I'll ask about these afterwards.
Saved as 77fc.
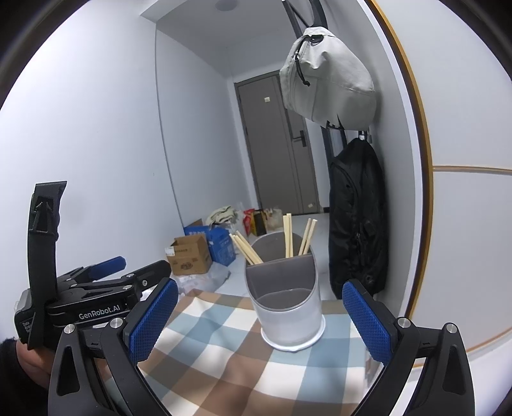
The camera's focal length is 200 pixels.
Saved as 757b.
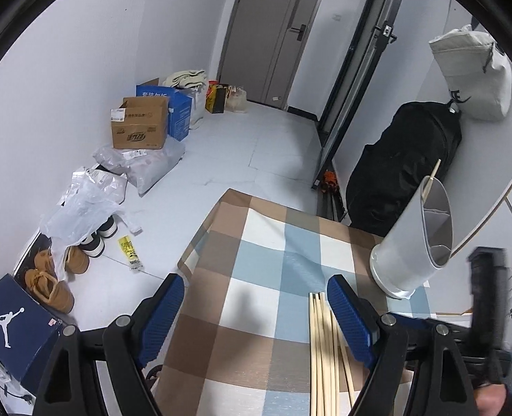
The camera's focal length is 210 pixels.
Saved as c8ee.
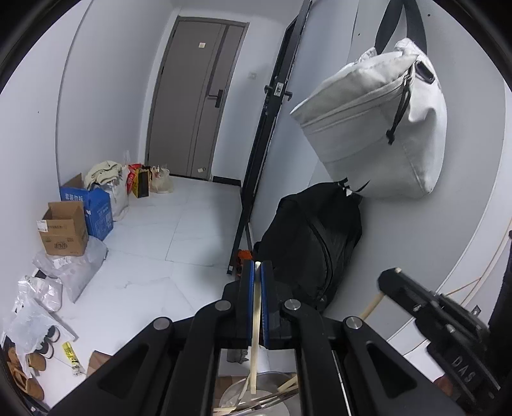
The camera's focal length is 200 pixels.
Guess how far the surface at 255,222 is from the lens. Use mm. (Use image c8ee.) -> 1341
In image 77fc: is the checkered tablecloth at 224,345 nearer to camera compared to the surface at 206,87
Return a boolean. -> true
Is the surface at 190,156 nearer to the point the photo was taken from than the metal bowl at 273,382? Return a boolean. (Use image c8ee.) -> false
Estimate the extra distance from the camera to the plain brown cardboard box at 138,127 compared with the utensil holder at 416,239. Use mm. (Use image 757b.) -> 582
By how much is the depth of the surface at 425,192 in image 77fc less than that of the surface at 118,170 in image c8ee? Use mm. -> 802
